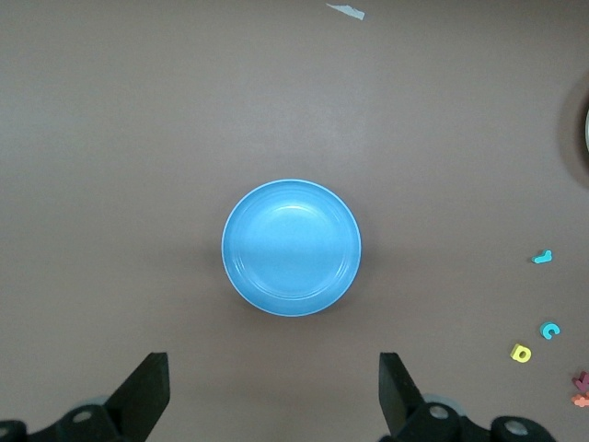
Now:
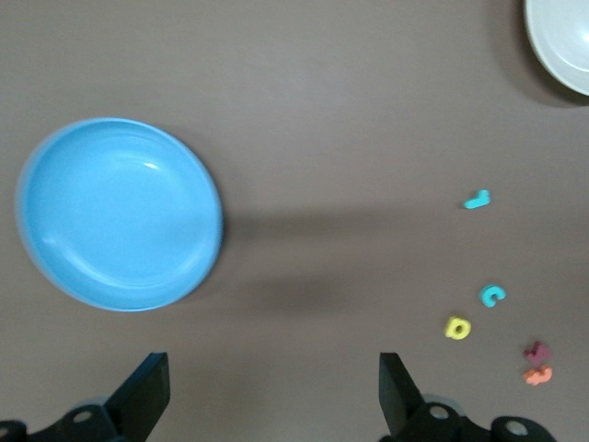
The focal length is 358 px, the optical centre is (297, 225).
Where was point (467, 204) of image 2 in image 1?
[535, 259]
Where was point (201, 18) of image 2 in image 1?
[360, 116]
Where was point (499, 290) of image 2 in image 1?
[555, 327]
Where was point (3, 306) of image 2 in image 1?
[185, 303]
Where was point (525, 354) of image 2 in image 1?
[574, 381]
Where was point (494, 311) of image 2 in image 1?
[551, 343]
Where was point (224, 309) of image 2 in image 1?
[346, 321]
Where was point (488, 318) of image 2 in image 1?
[545, 348]
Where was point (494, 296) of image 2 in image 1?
[551, 331]
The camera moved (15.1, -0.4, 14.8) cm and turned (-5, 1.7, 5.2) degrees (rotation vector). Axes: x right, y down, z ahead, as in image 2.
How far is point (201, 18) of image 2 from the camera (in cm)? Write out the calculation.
Same point in image 1: (360, 116)
Lens distortion: small
Corrected for the turn = (360, 116) rotated by (5, -1.7, -5.2) degrees = (339, 76)
Shift in x = 339 - 201 = 138 px
Pixels from centre = 339 - 297 = 42 px
Depth = (focal length × move right - pixels from centre × move ahead) / shift = (358 × 15.1 - 42 × 14.8) / 138 = (5405.8 - 621.6) / 138 = 4784.2 / 138 = 34.7 cm
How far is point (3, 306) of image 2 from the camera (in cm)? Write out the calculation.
Same point in image 1: (185, 303)
Lens distortion: small
Corrected for the turn = (185, 303) rotated by (5, -1.7, -5.2) degrees = (181, 282)
Shift in x = 181 - 3 = 178 px
Pixels from centre = 181 - 297 = -116 px
Depth = (focal length × move right - pixels from centre × move ahead) / shift = (358 × 15.1 - (-116) × 14.8) / 178 = (5405.8 - (-1716.8)) / 178 = 7122.6 / 178 = 40.0 cm
